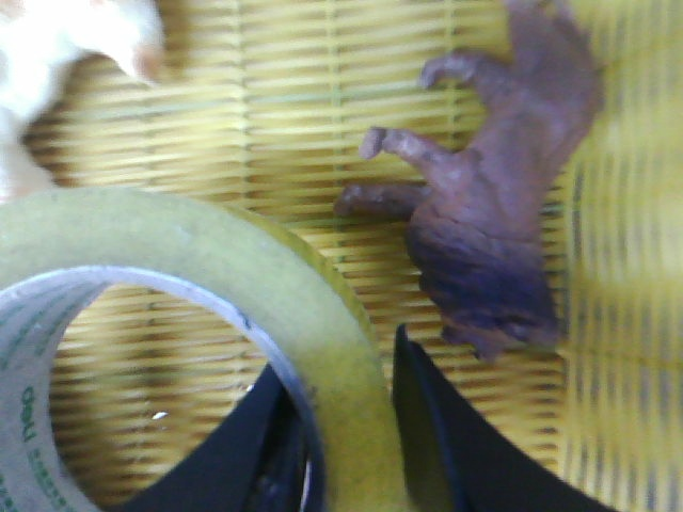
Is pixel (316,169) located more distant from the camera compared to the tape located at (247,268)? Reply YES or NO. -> YES
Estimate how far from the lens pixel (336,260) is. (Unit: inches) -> 7.2 in
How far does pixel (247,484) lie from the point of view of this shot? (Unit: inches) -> 2.6 in
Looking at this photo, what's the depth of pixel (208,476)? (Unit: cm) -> 6.9 cm
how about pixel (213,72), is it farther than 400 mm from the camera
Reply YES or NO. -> NO
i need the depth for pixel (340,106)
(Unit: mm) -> 181 mm
